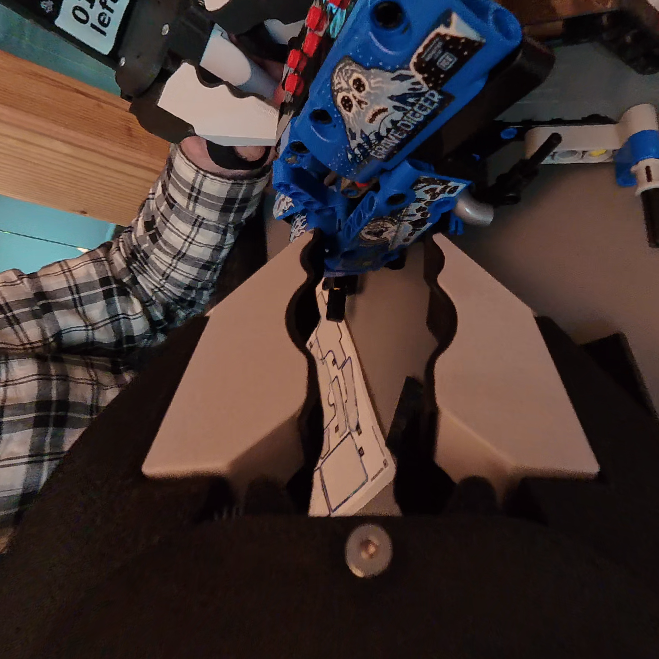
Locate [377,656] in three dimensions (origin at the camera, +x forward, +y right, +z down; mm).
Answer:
(47, 6, 33)

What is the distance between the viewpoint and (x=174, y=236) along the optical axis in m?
0.392

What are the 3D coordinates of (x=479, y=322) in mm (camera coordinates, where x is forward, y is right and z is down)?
(89, 35, -2)

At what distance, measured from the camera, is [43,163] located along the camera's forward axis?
2.249 feet

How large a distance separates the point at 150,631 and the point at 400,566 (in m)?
0.028

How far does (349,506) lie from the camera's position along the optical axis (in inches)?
8.04

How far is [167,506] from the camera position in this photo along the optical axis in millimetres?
65

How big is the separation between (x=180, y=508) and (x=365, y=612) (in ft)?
0.097

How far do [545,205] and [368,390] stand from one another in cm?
11.9

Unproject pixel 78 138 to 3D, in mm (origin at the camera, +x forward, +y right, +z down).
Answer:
(660, -398, -316)

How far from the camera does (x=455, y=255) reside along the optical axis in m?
0.110

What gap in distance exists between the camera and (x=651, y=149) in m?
0.086

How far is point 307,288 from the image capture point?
0.103 metres

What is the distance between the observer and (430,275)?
12.6 centimetres

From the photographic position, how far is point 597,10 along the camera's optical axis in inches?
2.57
